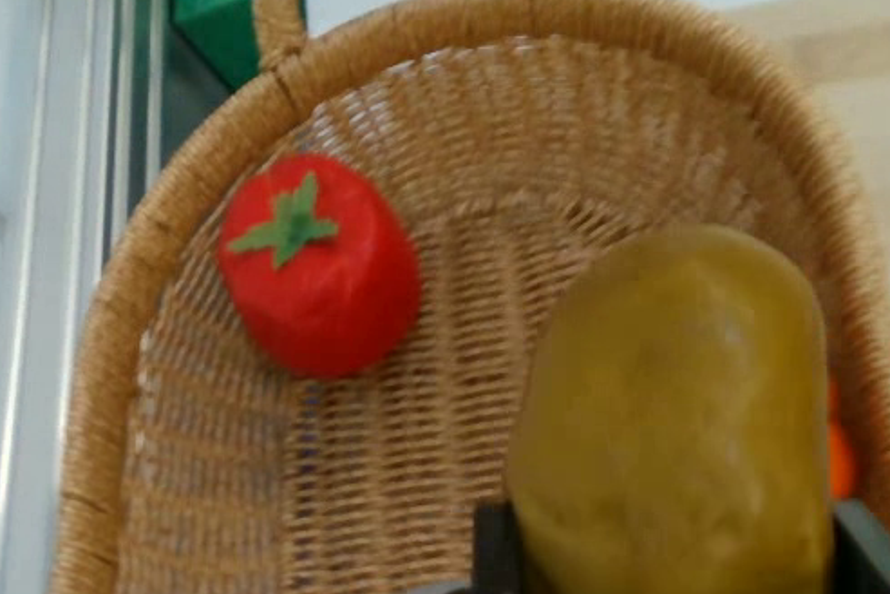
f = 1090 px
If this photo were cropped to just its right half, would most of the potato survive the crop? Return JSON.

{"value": "yes"}

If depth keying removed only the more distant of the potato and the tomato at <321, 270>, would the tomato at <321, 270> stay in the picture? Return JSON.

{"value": "no"}

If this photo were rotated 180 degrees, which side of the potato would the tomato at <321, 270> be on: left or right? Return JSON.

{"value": "right"}

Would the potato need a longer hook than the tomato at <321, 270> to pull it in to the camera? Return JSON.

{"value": "no"}

